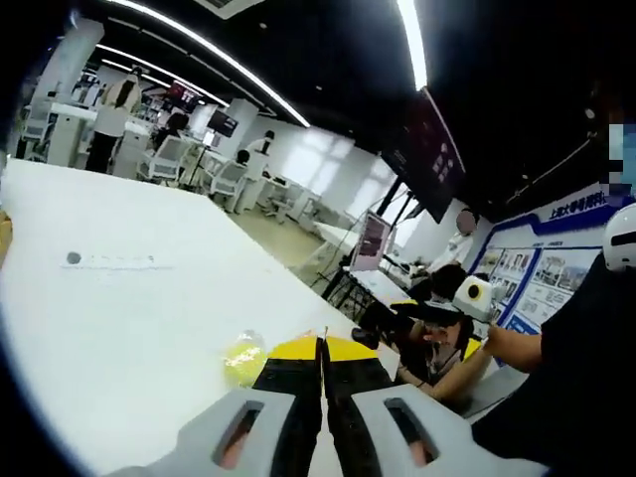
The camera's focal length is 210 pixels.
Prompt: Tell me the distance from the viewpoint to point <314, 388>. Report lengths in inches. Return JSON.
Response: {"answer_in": 2.3}

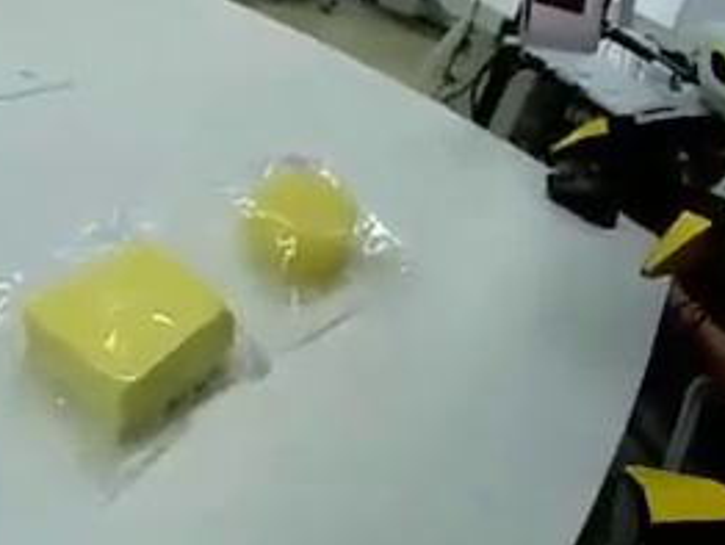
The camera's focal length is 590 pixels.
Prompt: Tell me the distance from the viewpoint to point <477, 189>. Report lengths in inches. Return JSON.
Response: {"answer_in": 23.5}

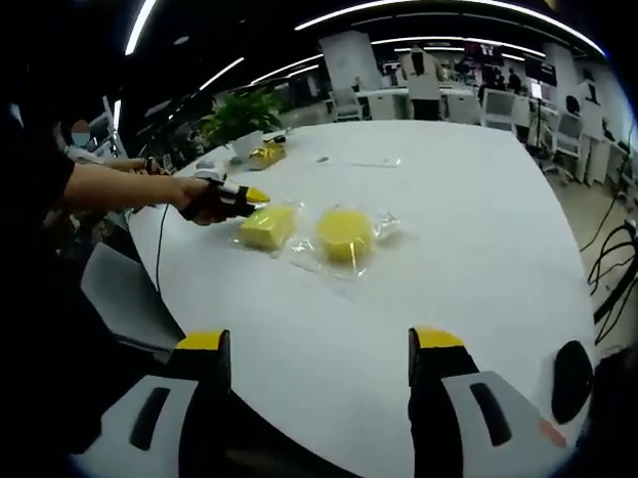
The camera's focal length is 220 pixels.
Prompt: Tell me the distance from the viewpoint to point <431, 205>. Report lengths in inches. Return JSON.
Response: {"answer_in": 14.0}

